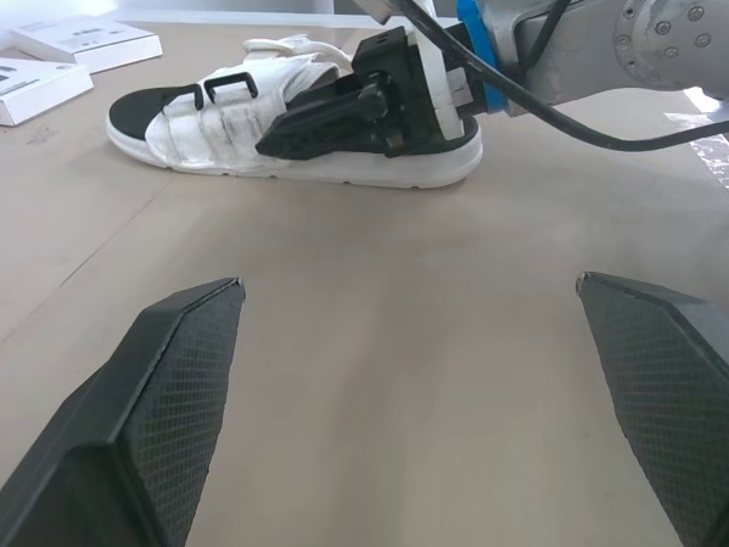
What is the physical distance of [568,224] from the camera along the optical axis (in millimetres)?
265

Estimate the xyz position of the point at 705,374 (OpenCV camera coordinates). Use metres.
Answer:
(0.046, 0.014, 0.063)

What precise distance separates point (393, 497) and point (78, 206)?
0.826 feet

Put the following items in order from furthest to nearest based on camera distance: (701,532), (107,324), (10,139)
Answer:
(10,139) > (107,324) > (701,532)

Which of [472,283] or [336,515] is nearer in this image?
[336,515]

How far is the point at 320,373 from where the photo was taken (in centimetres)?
19.0

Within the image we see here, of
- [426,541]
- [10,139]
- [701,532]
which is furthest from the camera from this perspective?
[10,139]

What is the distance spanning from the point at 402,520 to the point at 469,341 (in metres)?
0.079

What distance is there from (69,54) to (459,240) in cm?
40.6

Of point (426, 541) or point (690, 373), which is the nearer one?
point (690, 373)

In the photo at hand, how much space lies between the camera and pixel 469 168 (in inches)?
11.34

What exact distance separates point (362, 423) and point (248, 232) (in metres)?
0.136

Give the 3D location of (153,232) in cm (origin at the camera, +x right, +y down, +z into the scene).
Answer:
(-11.7, -2.3, 26.6)

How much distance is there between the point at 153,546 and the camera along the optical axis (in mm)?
64

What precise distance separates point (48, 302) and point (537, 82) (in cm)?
25.5

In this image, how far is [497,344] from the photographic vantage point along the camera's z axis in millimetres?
199

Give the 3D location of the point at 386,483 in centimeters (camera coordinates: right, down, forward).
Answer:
(0.7, 6.8, 15.6)

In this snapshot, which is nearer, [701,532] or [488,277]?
[701,532]

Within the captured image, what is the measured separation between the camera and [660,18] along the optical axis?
19.3 cm

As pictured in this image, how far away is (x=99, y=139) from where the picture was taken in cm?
36.2

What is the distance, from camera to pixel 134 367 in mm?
64

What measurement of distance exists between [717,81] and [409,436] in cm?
20.1

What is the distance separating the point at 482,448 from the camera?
164mm
